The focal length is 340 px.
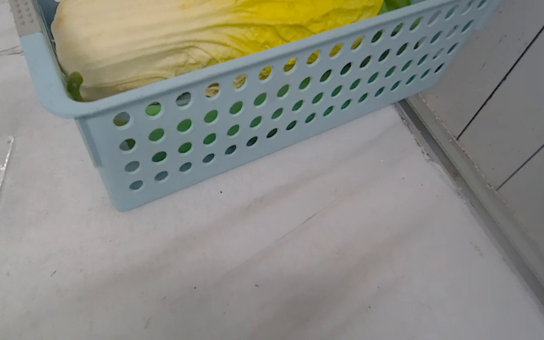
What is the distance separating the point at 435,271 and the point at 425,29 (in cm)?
13.9

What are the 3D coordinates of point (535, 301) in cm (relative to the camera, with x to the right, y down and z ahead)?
(13.7, 6.6, 21.0)

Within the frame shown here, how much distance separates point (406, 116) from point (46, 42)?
25.7cm

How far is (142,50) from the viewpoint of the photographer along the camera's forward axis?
0.642 ft

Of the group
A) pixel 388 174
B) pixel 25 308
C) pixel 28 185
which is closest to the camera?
pixel 25 308

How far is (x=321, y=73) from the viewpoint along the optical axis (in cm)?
20.9

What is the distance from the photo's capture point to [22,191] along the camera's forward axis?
0.623ft

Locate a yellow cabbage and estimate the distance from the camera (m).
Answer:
[223,3], 0.207 m

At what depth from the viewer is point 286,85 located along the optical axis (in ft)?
0.660

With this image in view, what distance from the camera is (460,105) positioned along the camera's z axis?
1.176 feet

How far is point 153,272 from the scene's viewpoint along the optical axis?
0.175 meters

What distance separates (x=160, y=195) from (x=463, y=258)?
0.180 metres

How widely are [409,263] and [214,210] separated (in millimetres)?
115

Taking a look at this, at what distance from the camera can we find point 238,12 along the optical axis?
0.210m

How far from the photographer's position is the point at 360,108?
269 millimetres

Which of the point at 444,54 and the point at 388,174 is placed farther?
the point at 444,54

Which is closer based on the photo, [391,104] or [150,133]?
[150,133]

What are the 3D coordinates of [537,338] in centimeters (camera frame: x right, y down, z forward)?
(12.9, 7.9, 19.6)
